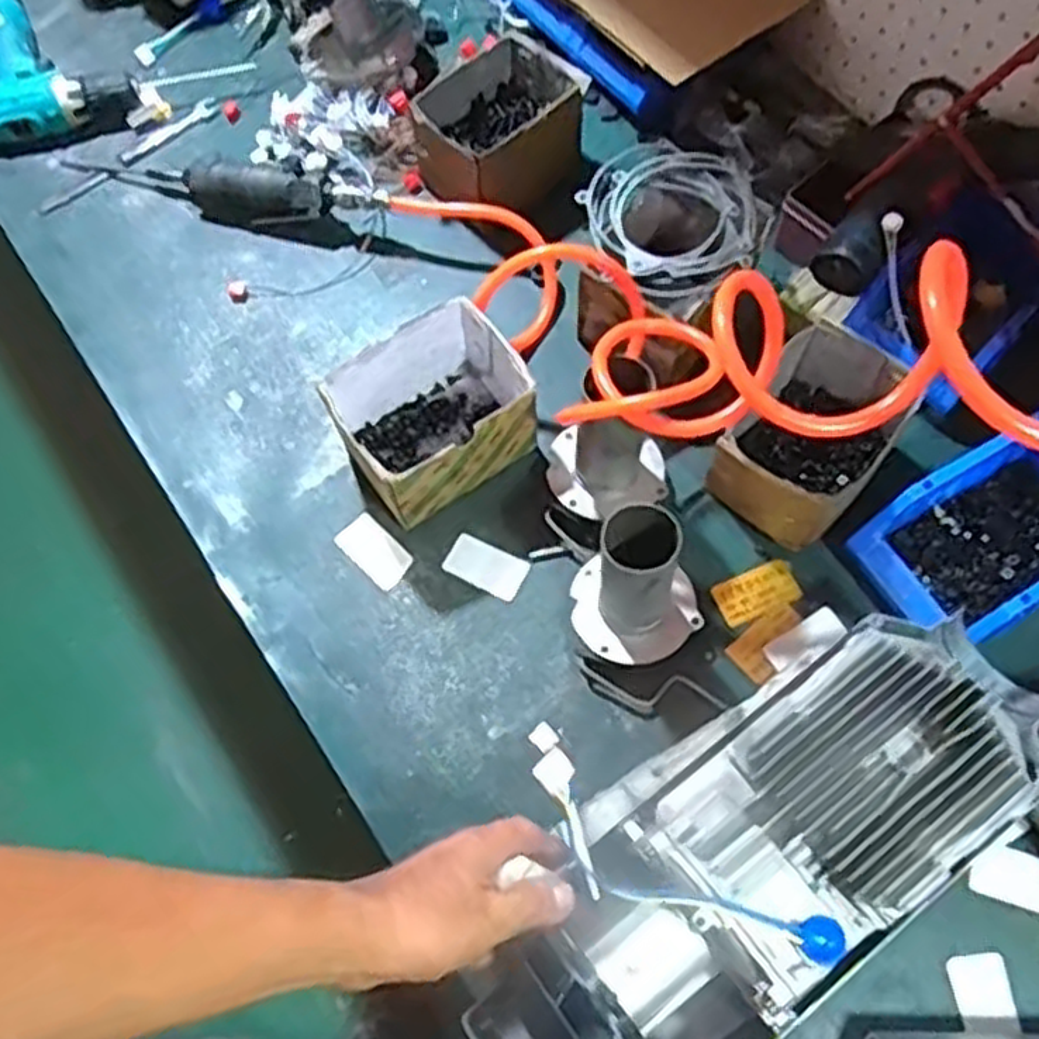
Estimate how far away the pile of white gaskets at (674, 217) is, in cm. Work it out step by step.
Endpoints: (618, 153), (710, 292)
True size ≈ 13.7 cm
Size in the image = √((710 - 618)² + (292 - 153)²) = 167 px
Focal length ≈ 940 px
Distance from the camera = focal length · true size / size in the image = 940 · 13.7 / 167 = 77.1 cm
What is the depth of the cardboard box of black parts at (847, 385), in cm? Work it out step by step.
Endpoints: (876, 347), (748, 524)
True size ≈ 17.5 cm
Size in the image = √((876 - 748)² + (524 - 347)²) = 218 px
Distance from the camera = focal length · true size / size in the image = 940 · 17.5 / 218 = 75.5 cm
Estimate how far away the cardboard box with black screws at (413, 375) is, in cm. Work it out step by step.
Endpoints: (352, 460), (519, 355)
True size ≈ 16.2 cm
Size in the image = √((519 - 352)² + (460 - 355)²) = 197 px
Distance from the camera = focal length · true size / size in the image = 940 · 16.2 / 197 = 77.3 cm
